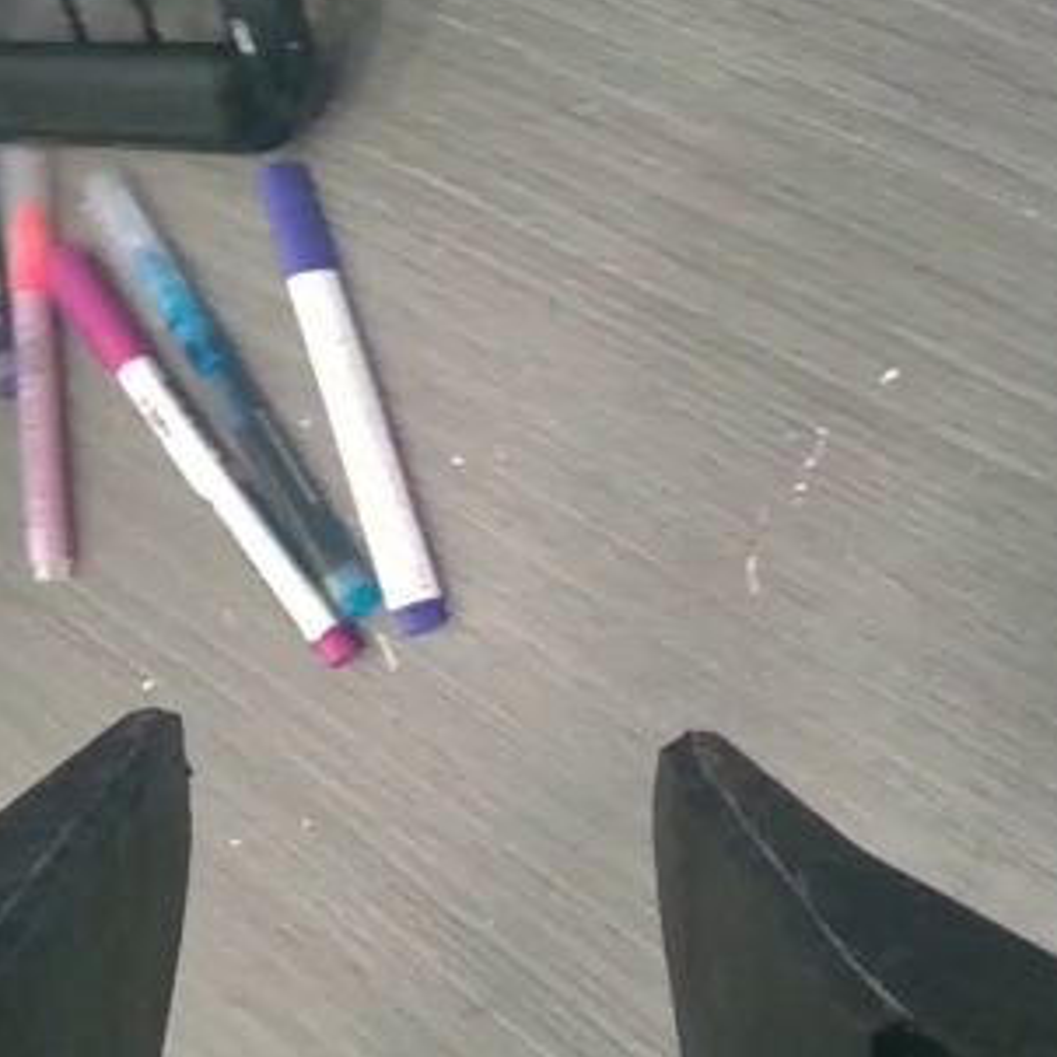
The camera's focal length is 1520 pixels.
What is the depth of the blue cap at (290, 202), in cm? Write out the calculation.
True size ≈ 2.9 cm
Opposite edges: (276, 161), (313, 270)
Apparent size = √((313 - 276)² + (270 - 161)²) = 115 px
Depth = focal length × true size / apparent size = 1520 × 2.9 / 115 = 38.3 cm
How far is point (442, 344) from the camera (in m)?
0.364
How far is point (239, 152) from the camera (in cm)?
37.8
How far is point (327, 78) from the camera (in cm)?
37.7
